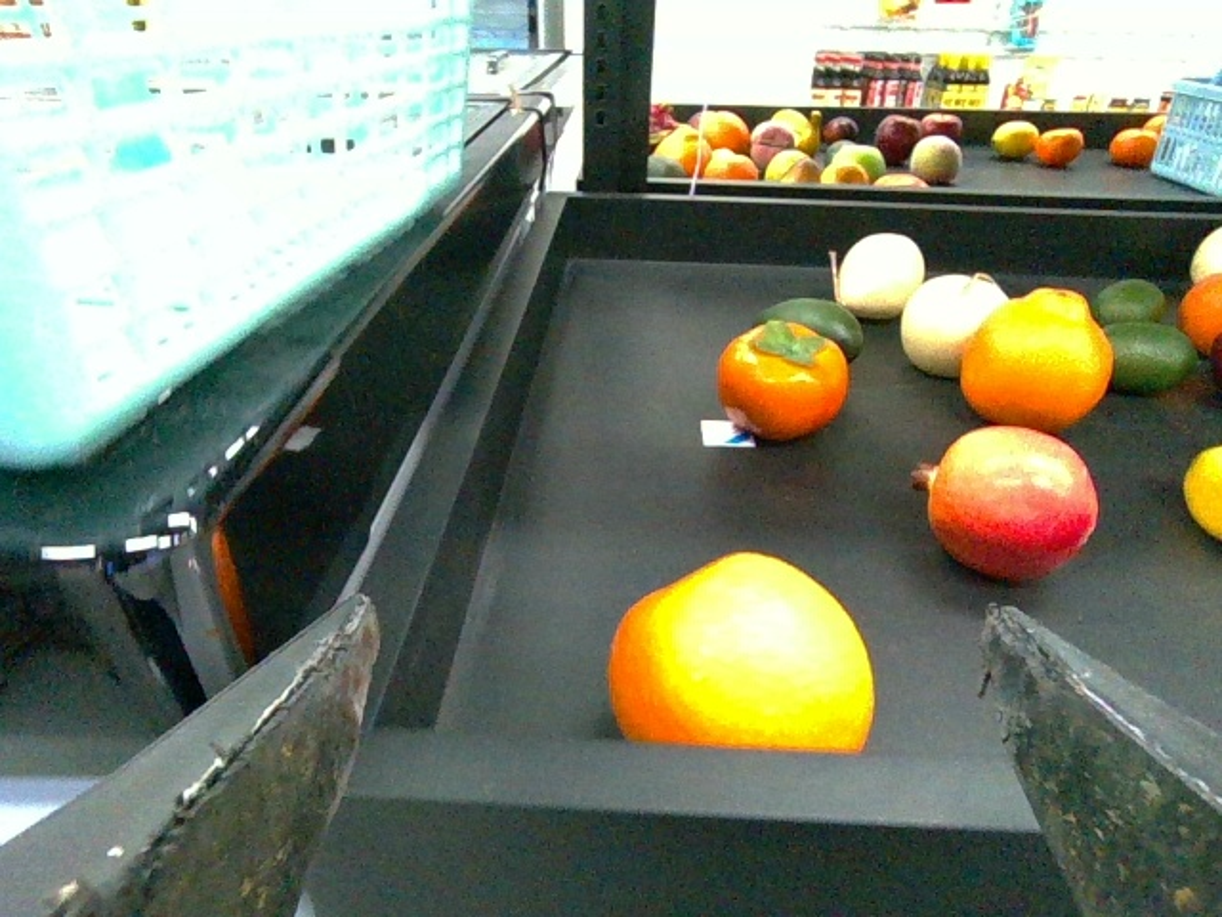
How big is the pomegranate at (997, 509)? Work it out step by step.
Actual size ~ 8.1 cm
Edge pixels: (944, 545), (1079, 455)
Apparent size = sqrt((1079 - 944)**2 + (545 - 455)**2) = 162 px
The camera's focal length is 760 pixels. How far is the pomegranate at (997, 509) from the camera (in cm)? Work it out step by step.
Depth = focal length * actual size / apparent size = 760 * 8.1 / 162 = 38.0 cm
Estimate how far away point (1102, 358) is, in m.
0.515
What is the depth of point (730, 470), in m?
0.515
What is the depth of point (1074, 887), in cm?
8.3
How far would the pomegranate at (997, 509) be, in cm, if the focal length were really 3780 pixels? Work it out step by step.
Depth = focal length * actual size / apparent size = 3780 * 8.1 / 162 = 189.0 cm
